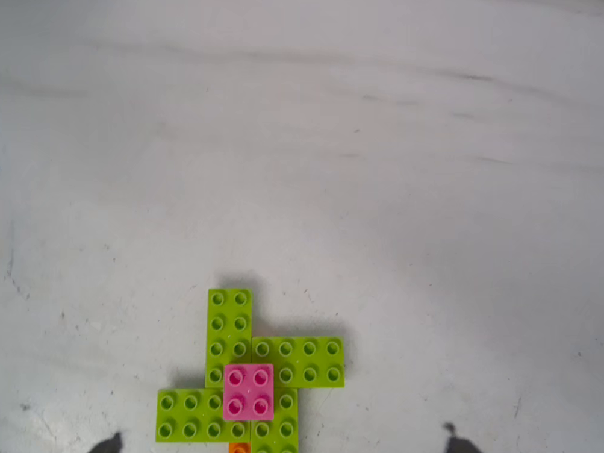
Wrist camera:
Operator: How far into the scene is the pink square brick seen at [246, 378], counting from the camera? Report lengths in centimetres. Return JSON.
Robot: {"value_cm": 26.1}
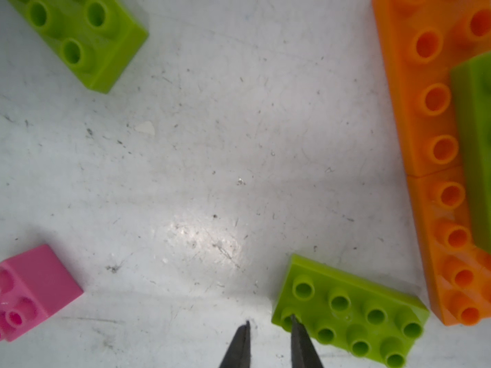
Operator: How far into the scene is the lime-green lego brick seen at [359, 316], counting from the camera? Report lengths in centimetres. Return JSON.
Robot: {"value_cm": 10.2}
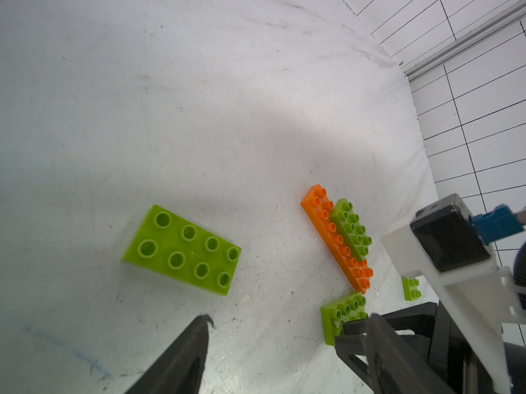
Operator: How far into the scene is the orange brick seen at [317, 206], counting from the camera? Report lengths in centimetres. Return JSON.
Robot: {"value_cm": 22.5}
